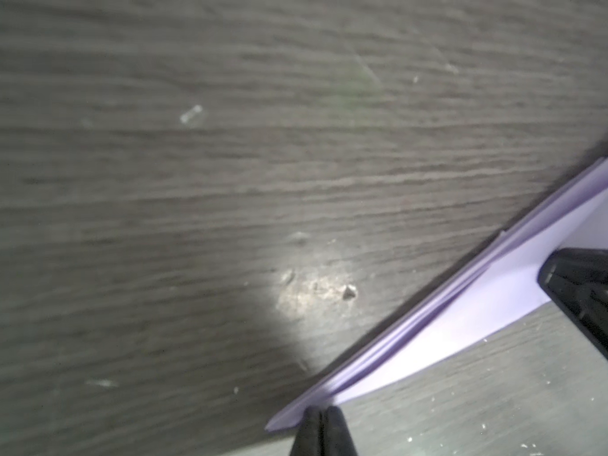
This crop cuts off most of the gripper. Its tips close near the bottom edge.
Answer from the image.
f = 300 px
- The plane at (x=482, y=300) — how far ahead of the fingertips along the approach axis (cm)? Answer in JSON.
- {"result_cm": 2.6}
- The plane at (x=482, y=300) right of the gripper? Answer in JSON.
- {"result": true}
